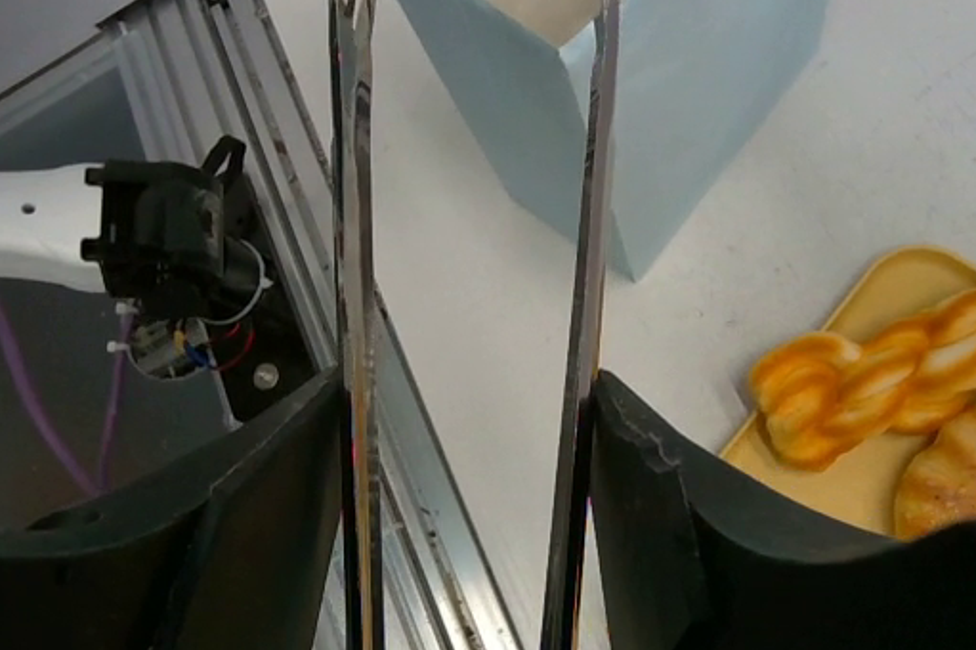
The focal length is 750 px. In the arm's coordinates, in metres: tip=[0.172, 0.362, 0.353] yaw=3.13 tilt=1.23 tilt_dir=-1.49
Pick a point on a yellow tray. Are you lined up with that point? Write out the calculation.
Yellow tray: at (910, 280)
Spot straight below the gripper: (629, 504)
Gap right in the picture ~ 0.176 m
Gap up in the picture ~ 0.127 m
Picture right, in the arm's axes = (cos(yaw), sin(yaw)) = (cos(3.13), sin(3.13)) = (-1.000, 0.012)
Picture up, in the arm's axes = (-sin(yaw), cos(yaw)) = (-0.012, -1.000)
Move = gap right * picture right + gap up * picture up = 0.176 * (-1.000, 0.012) + 0.127 * (-0.012, -1.000) = (-0.178, -0.125) m
New position = tip + move = (0.172, 0.362) + (-0.178, -0.125) = (-0.006, 0.237) m
Distance to move = sqrt((-0.178)**2 + (-0.125)**2) = 0.218 m
Lined up (within 0.02 m)? 0.218 >= 0.02, so no
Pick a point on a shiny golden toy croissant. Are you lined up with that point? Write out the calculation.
Shiny golden toy croissant: at (829, 390)
Spot straight below the gripper: (629, 504)
Gap right in the picture ~ 0.117 m
Gap up in the picture ~ 0.057 m
Picture right, in the arm's axes = (cos(yaw), sin(yaw)) = (cos(3.13), sin(3.13)) = (-1.000, 0.012)
Picture up, in the arm's axes = (-sin(yaw), cos(yaw)) = (-0.012, -1.000)
Move = gap right * picture right + gap up * picture up = 0.117 * (-1.000, 0.012) + 0.057 * (-0.012, -1.000) = (-0.118, -0.056) m
New position = tip + move = (0.172, 0.362) + (-0.118, -0.056) = (0.054, 0.306) m
Distance to move = sqrt((-0.118)**2 + (-0.056)**2) = 0.131 m
Lined up (within 0.02 m)? 0.131 >= 0.02, so no
